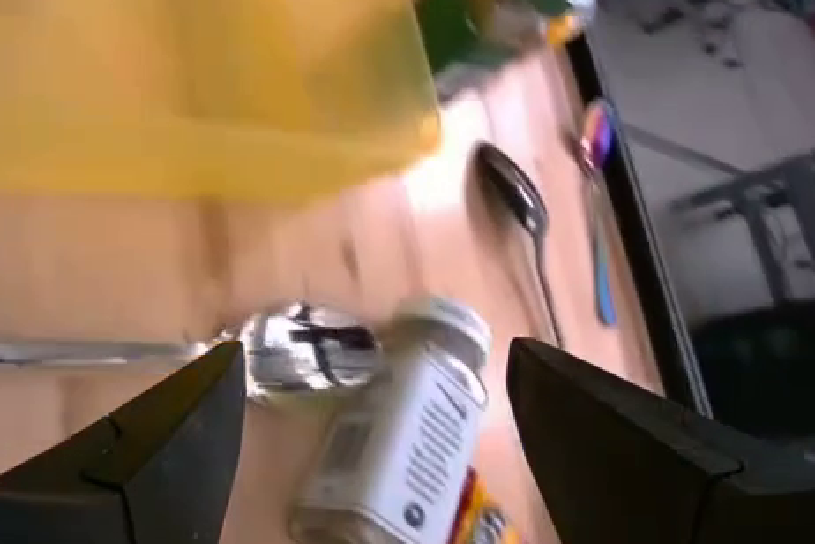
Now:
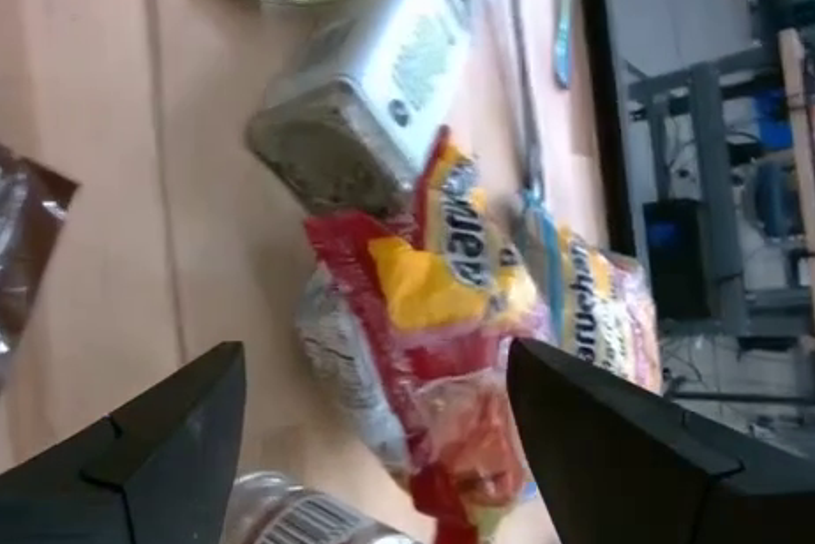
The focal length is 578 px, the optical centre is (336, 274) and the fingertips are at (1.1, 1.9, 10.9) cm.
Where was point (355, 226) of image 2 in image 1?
out of view
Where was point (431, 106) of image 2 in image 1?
[447, 487]
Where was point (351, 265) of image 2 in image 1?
out of view
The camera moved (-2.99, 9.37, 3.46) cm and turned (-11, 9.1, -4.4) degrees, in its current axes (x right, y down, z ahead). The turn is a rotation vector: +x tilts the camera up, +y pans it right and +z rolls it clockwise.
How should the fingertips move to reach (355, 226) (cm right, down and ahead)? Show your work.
Match in image 1: out of view, so can't triangulate
Estimated depth ≈ 15.7 cm
Right of the camera = (x - centre x) * depth / focal length = (355 - 336) * 15.7 / 578 = 0.5 cm
Down from the camera = (y - centre y) * depth / focal length = (226 - 274) * 15.7 / 578 = -1.3 cm
From the fingertips = (right, down, depth) - fingertips = (0.5, -1.3, 15.7) - (1.1, 1.9, 10.9) = (-0.6, -3.2, 4.8) cm
Would closing now pinch that exact spot? no
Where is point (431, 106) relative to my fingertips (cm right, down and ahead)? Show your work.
Match in image 1: (447, 487)
Lens distortion: small
Corrected for the turn = (447, 487) rotated by (11, -9.1, 4.4) degrees = (339, 369)
Shift in y = 369 - 106 = 263 px
Pixels from centre = 369 - 274 = 95 px
Depth = (focal length * move down - pixels from centre * move ahead) / shift = (578 * 9.37 - 95 * 3.46) / 263 = (5415.86 - 328.7) / 263 = 5087.16 / 263 = 19.3 cm
Right of the camera = (x - centre x) * depth / focal length = (431 - 336) * 19.3 / 578 = 3.2 cm
Down from the camera = (y - centre y) * depth / focal length = (106 - 274) * 19.3 / 578 = -5.6 cm
From the fingertips = (right, down, depth) - fingertips = (3.2, -5.6, 19.3) - (1.1, 1.9, 10.9) = (2.1, -7.5, 8.4) cm
Would closing now pinch that exact spot? no
